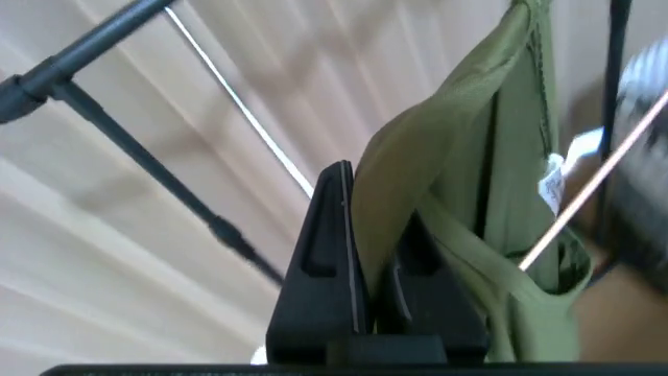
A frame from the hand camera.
Operator: Okay, the point at x=57, y=342 versus the point at x=121, y=229: which one's closer to the camera? Tell me briefly.
Robot: The point at x=121, y=229 is closer to the camera.
Operator: How far from the point at x=52, y=230 is the point at x=106, y=151? (Unit: cm) Tell me briefly.
Robot: About 20.3 cm.
Operator: What's the camera's distance to the point at x=176, y=133? (Unit: cm) Tell me briefly.
Robot: I'd say 63.0 cm.
